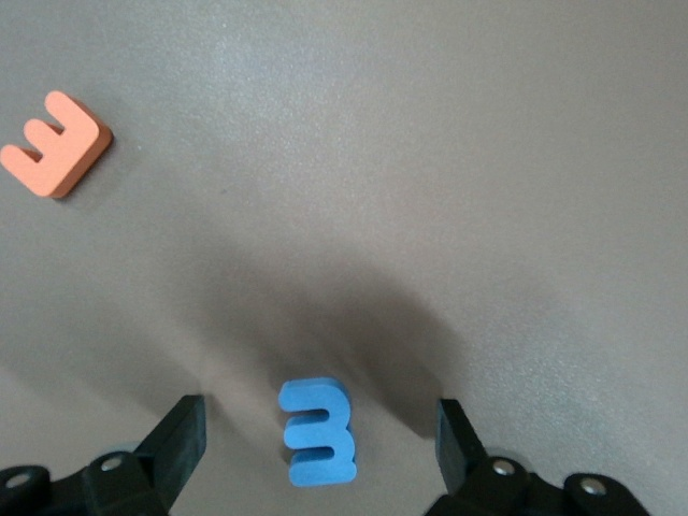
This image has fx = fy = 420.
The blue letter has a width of 2.3 centimetres.
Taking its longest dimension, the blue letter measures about 3.9 centimetres.
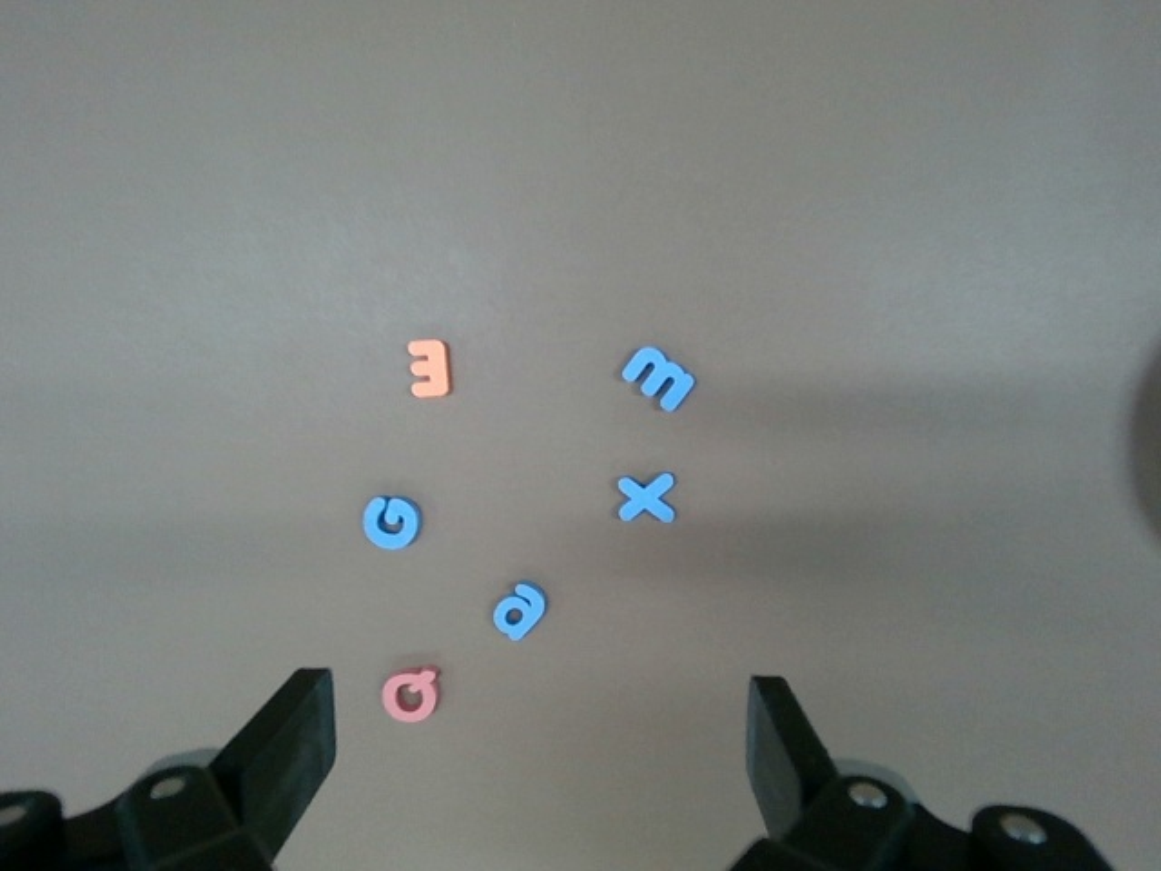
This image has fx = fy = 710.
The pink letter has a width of 3.5 centimetres.
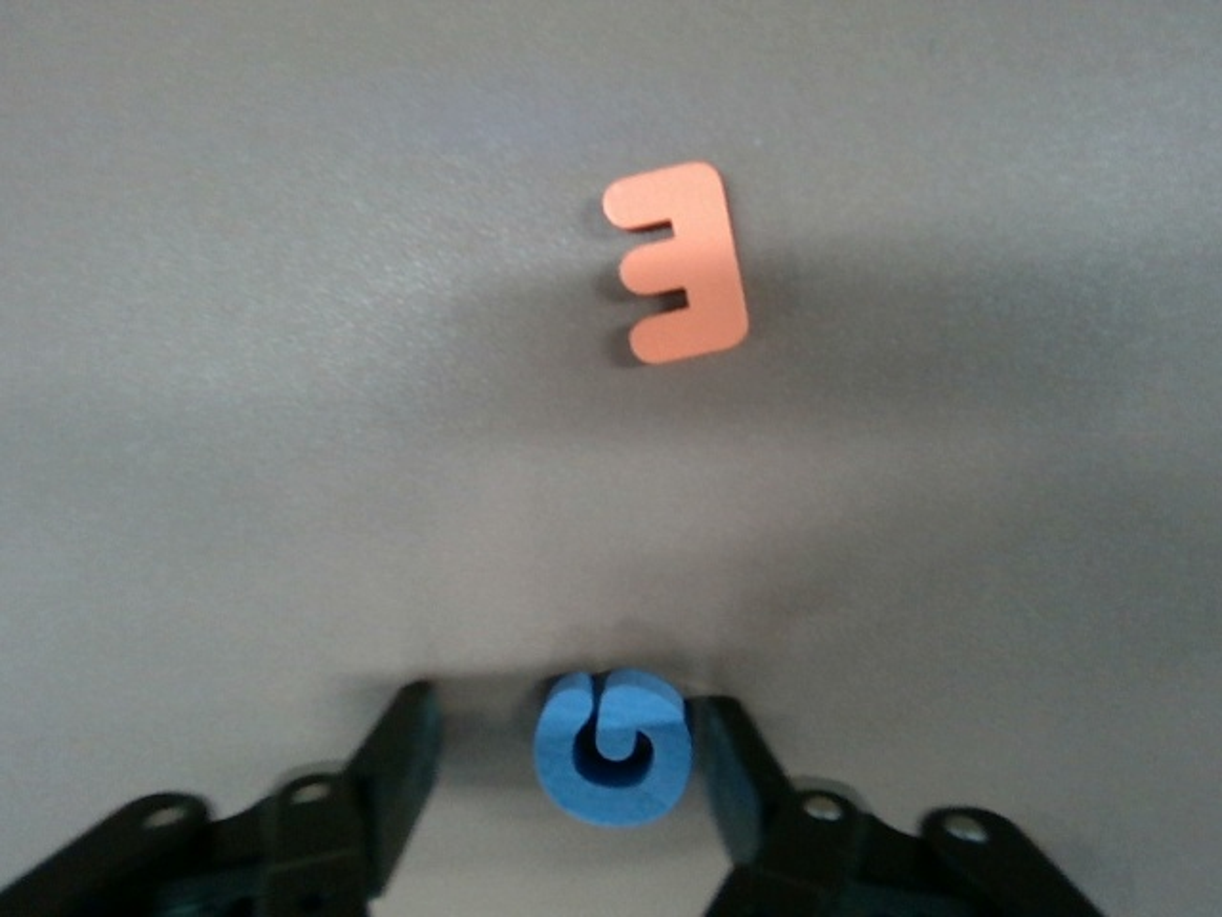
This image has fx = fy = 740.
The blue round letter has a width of 3.1 centimetres.
